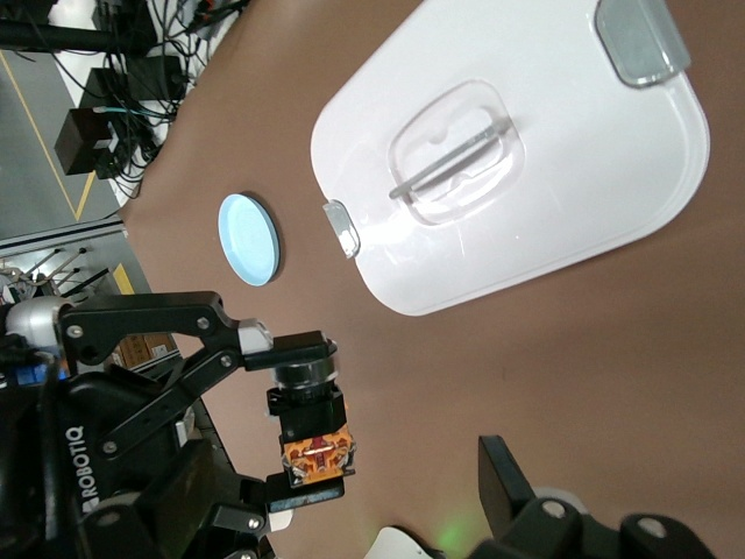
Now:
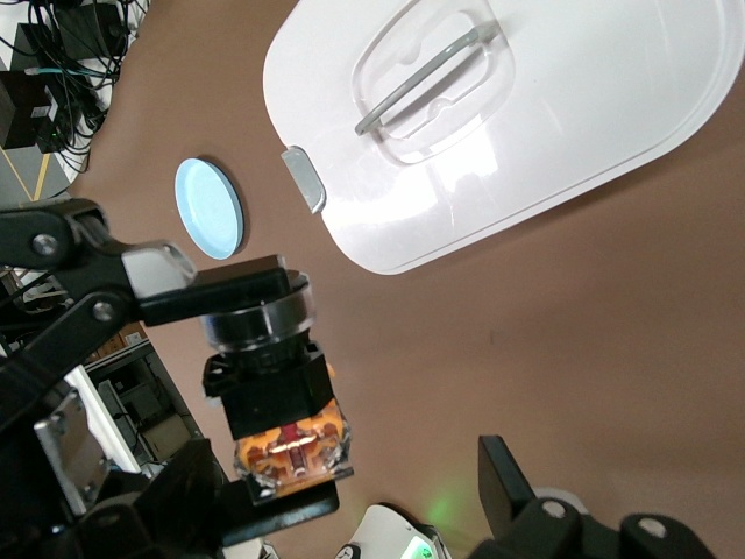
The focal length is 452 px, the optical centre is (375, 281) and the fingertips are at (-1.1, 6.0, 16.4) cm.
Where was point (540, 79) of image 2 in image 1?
[545, 167]
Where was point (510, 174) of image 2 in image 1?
[518, 240]
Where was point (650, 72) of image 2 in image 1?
[632, 169]
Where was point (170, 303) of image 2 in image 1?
[261, 358]
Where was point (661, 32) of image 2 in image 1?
[640, 138]
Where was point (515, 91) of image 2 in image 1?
[524, 174]
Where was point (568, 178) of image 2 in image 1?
[567, 248]
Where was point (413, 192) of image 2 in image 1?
[436, 248]
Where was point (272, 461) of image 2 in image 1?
[305, 460]
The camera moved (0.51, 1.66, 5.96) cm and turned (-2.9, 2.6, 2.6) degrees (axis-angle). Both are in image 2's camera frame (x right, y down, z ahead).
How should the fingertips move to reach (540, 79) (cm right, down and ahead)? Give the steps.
In image 1: (545, 167)
Lens distortion: small
With the camera's turn undone = (545, 167) rotated by (2.9, -2.6, -2.6) degrees = (518, 137)
Shift in y = 137 - 79 = 58 px
Pixels from centre = 137 - 281 = -144 px
Depth = (focal length × move down - pixels from centre × move ahead) / shift = (452 × 1.66 - (-144) × 5.96) / 58 = (750.32 - (-858.24)) / 58 = 1608.56 / 58 = 27.7 cm
Right of the camera ≈ 10.3 cm
Down from the camera ≈ -12.5 cm
Offset = (right, down, depth) - fingertips = (10.3, -12.5, 27.7) - (-1.1, 6.0, 16.4) = (11.4, -18.5, 11.3) cm
Would the fingertips close on that exact spot? no
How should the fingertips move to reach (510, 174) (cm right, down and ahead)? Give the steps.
In image 1: (518, 240)
Lens distortion: small
With the camera's turn undone = (518, 240) rotated by (2.9, -2.6, -2.6) degrees = (494, 212)
Shift in y = 212 - 174 = 38 px
Pixels from centre = 212 - 281 = -69 px
Depth = (focal length × move down - pixels from centre × move ahead) / shift = (452 × 1.66 - (-69) × 5.96) / 38 = (750.32 - (-411.24)) / 38 = 1161.56 / 38 = 30.6 cm
Right of the camera = (x - centre x) × depth / focal length = (510 - 375) × 30.6 / 452 = 9.1 cm
Down from the camera = (y - centre y) × depth / focal length = (174 - 281) × 30.6 / 452 = -7.2 cm
Offset = (right, down, depth) - fingertips = (9.1, -7.2, 30.6) - (-1.1, 6.0, 16.4) = (10.2, -13.2, 14.2) cm
Would the fingertips close on that exact spot? no
